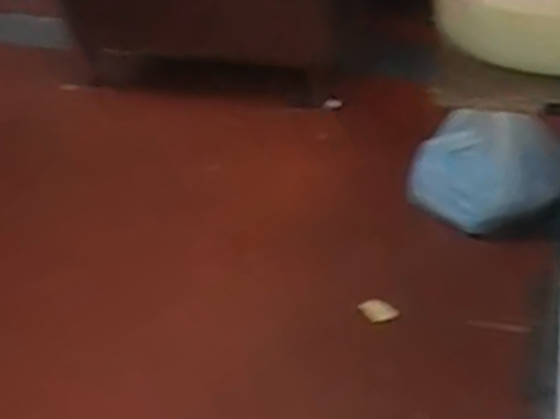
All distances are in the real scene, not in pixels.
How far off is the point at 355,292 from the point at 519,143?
563 millimetres

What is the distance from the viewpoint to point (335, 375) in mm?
1811

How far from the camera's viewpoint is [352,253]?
207.5 cm

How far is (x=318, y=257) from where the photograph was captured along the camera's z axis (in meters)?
2.147

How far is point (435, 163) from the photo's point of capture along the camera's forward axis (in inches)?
85.23

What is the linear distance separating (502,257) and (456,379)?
38.1 cm

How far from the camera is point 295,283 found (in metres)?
2.119

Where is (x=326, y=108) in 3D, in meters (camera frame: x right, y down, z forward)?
(0.132, -0.286, 2.435)

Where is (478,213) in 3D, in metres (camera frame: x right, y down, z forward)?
(0.485, 0.011, 2.090)

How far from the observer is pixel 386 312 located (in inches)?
73.38

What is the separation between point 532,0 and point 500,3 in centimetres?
4.9

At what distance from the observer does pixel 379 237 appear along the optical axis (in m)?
2.079

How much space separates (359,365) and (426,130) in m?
0.686

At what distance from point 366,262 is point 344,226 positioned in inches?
6.26

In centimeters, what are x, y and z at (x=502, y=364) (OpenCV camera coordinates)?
(44.8, 31.2, 171.9)

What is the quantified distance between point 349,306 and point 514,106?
2.655ft

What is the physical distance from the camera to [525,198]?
206.6cm

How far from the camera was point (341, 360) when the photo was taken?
1.862 metres
